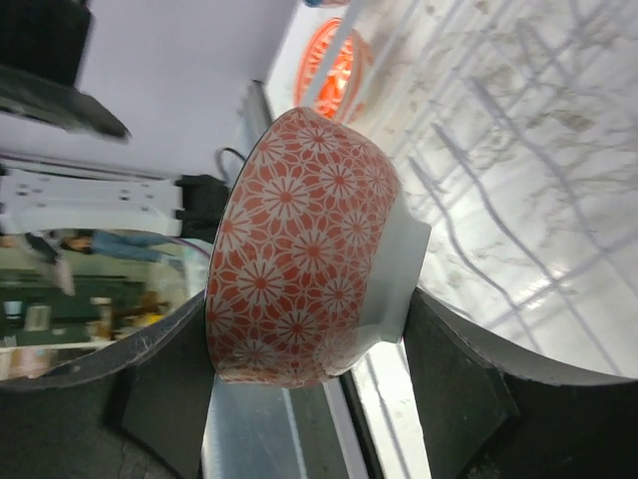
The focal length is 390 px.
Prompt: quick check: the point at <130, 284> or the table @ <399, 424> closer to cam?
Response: The table @ <399, 424>

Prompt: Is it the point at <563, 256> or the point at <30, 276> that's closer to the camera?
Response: The point at <563, 256>

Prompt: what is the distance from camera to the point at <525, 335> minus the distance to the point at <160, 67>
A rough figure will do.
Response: -433 millimeters

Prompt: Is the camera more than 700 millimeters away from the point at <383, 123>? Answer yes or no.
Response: No

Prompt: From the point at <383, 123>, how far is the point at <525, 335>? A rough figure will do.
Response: 240 millimeters

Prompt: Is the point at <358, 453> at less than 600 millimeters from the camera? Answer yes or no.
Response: Yes

